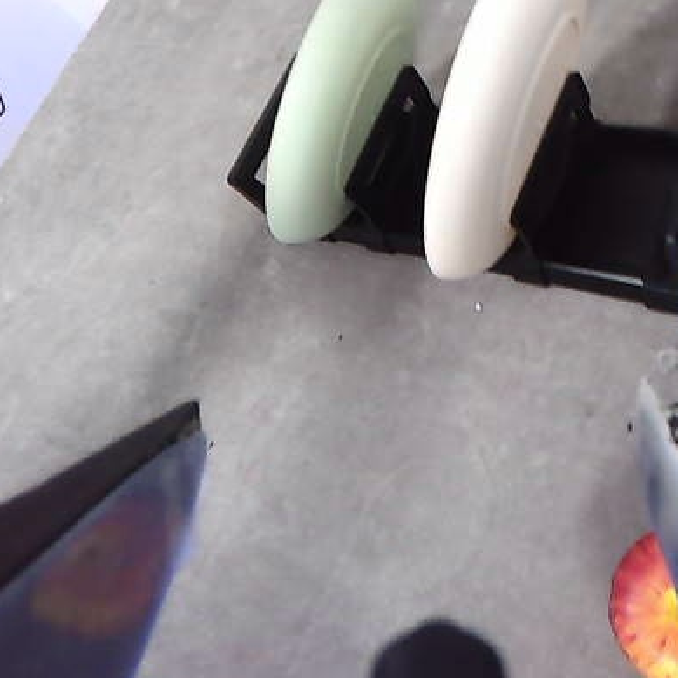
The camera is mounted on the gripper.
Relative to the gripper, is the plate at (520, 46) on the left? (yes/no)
No
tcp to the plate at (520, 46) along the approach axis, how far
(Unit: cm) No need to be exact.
~26 centimeters
